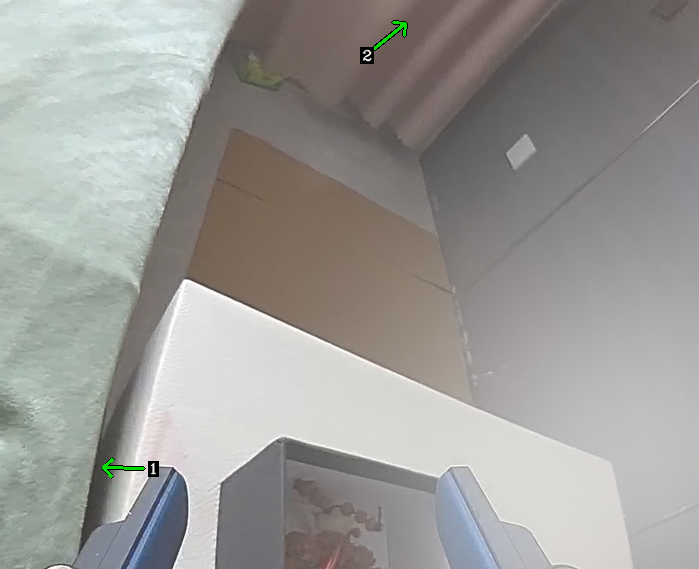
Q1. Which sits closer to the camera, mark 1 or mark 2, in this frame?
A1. Should be mark 1.

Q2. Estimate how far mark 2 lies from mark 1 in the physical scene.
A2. Best guess: 1449 millimeters.

